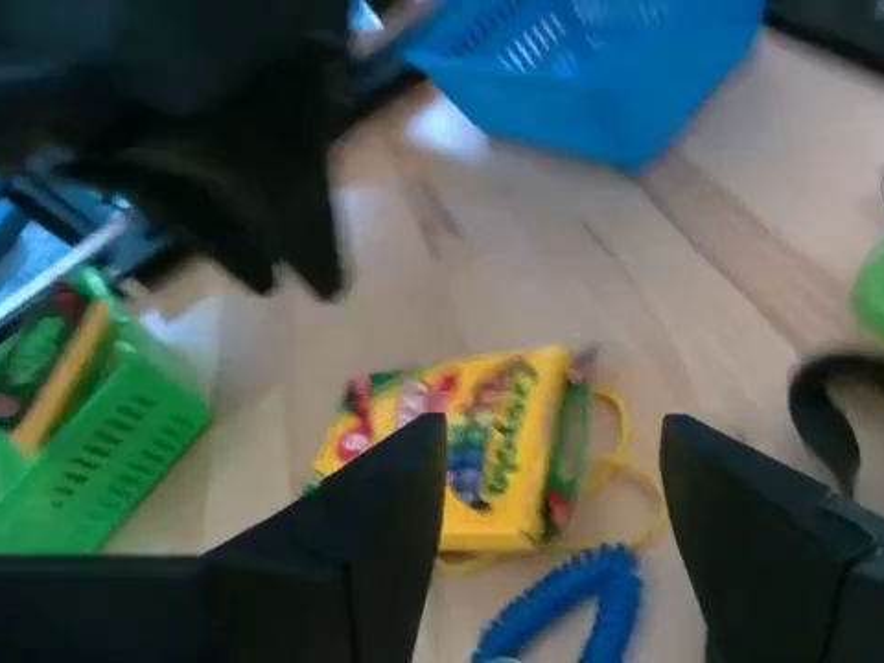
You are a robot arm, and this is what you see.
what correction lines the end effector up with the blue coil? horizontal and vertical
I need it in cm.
1.8 centimetres right, 6.1 centimetres down
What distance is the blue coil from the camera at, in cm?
16.2 centimetres
